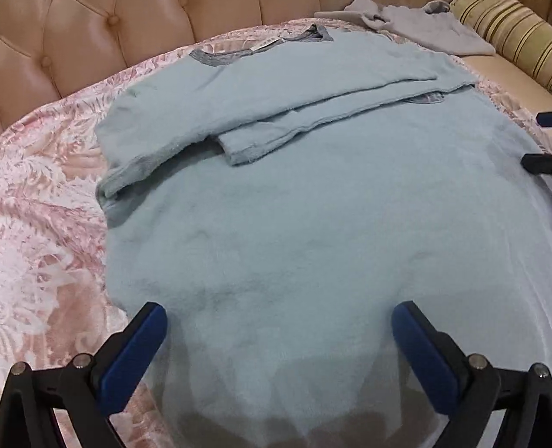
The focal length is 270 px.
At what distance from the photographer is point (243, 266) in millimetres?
126

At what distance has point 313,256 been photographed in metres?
0.128

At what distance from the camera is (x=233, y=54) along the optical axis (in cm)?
25.2

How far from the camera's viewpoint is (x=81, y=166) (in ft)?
0.656

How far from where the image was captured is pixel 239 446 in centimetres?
8.5

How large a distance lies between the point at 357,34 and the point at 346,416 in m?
0.400

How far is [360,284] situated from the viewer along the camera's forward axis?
0.119 m

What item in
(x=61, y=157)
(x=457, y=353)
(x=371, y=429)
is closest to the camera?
(x=457, y=353)

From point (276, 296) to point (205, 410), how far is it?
0.063m

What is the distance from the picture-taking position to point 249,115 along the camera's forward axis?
0.165 meters

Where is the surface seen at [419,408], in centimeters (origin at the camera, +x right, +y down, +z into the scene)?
(6.5, 8.3, 8.7)

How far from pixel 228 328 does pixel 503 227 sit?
17.6 cm

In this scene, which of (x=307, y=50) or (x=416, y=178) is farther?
(x=307, y=50)

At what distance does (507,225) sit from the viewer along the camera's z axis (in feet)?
0.421

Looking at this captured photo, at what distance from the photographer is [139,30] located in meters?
0.326

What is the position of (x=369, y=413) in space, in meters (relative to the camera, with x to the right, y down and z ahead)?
(0.040, 0.082, 0.090)

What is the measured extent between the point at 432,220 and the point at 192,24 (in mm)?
489

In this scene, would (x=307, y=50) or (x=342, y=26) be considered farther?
(x=342, y=26)

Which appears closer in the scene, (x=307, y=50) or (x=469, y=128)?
(x=469, y=128)

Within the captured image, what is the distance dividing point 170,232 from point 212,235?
2.5 centimetres

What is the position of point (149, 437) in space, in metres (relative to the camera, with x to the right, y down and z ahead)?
(-0.063, 0.105, 0.089)

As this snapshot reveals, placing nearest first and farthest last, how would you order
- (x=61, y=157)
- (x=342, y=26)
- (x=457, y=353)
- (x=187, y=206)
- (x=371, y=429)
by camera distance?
(x=457, y=353) → (x=371, y=429) → (x=187, y=206) → (x=61, y=157) → (x=342, y=26)

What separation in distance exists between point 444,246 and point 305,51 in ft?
0.728
